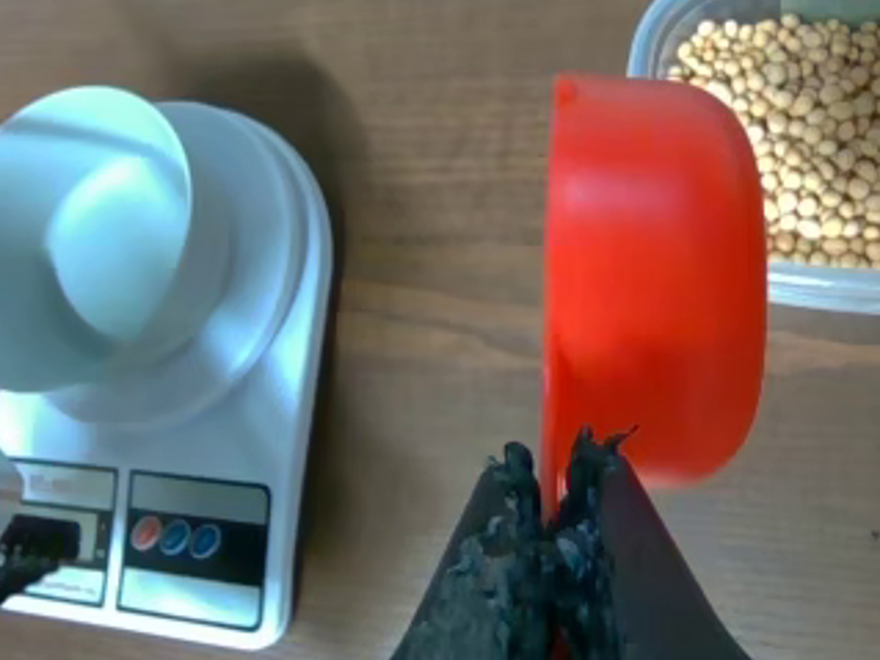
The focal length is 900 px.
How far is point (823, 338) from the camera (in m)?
0.334
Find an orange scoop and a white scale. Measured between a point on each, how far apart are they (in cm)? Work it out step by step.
Orange scoop: at (657, 200), depth: about 10.6 cm
White scale: at (161, 459), depth: about 36.8 cm
Difference in the image plane: about 19.7 cm
Depth difference = 36.8 - 10.6 = 26.2 cm
Straight-line distance = sqrt(difference in the image plane^2 + depth difference^2) = sqrt(19.7^2 + 26.2^2) = 32.8 cm
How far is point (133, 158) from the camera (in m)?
0.380
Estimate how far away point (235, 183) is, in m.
0.373
